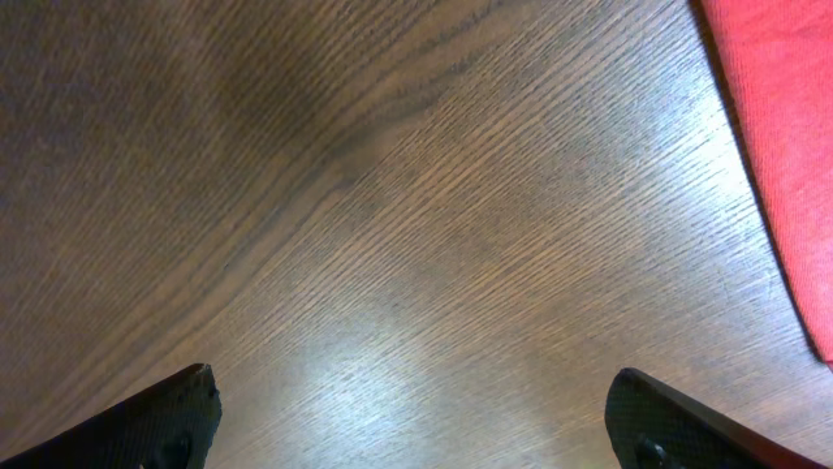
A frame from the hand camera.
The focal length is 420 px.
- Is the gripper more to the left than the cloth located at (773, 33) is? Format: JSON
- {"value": true}
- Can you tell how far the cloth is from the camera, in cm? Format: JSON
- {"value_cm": 12.4}
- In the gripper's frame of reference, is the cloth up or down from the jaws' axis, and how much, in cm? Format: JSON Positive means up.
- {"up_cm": 7.3}
